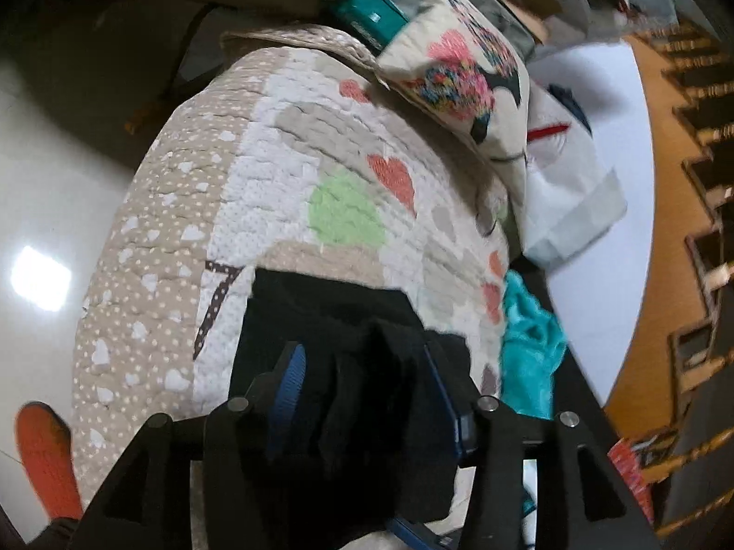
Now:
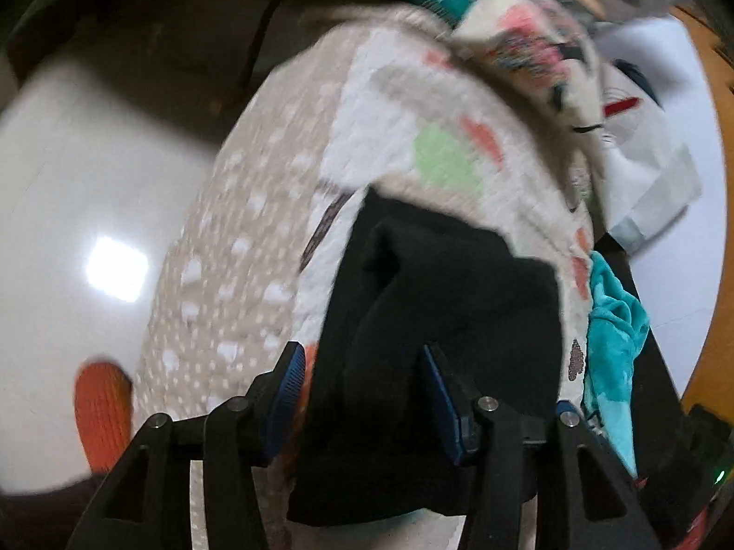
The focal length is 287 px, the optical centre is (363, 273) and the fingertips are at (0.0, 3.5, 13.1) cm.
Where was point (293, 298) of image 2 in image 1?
[191, 386]
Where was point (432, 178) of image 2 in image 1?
[330, 236]
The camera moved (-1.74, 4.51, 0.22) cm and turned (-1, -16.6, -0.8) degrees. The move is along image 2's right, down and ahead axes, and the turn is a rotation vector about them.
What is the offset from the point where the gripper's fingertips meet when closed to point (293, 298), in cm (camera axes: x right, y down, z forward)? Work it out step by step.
Same point in image 1: (191, 386)
Lens distortion: too large to triangulate
Depth ~ 15.1 cm
Right of the camera = (x - centre x) * depth / focal length = (293 - 363) * 15.1 / 287 = -3.7 cm
Down from the camera = (y - centre y) * depth / focal length = (298 - 273) * 15.1 / 287 = 1.3 cm
Offset = (right, down, depth) - fingertips = (-3.7, 1.3, 15.1) - (0.0, 3.5, 13.1) = (-3.7, -2.2, 2.0) cm
Between the fingers? no
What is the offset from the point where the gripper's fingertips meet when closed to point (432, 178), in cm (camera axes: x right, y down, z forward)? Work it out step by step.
Same point in image 1: (330, 236)
Lens distortion: too large to triangulate
Depth ~ 22.2 cm
Right of the camera ~ 5.7 cm
Down from the camera ~ -7.8 cm
Offset = (right, down, depth) - fingertips = (5.7, -7.8, 22.2) - (0.0, 3.5, 13.1) = (5.7, -11.3, 9.1) cm
Between the fingers? no
